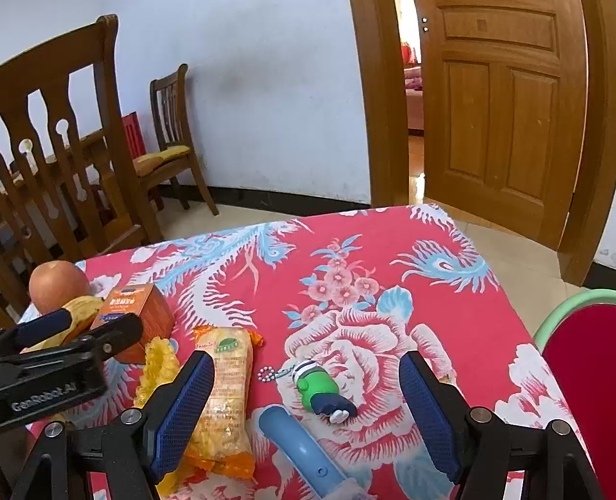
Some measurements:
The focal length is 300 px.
Query: From this vantage point, how far off is the point at (434, 71) (inches)?
Result: Approximately 44.2in
Query: I'd like to know the distance between the point at (525, 110) and the point at (314, 32). Report lengths in inches.
Result: Approximately 35.2in
Query: Depth reading at the point at (150, 64) (inches)?
Result: Approximately 56.3in
Query: How do the point at (359, 364) and the point at (427, 206) compare, which is closer to the camera?
Result: The point at (359, 364)
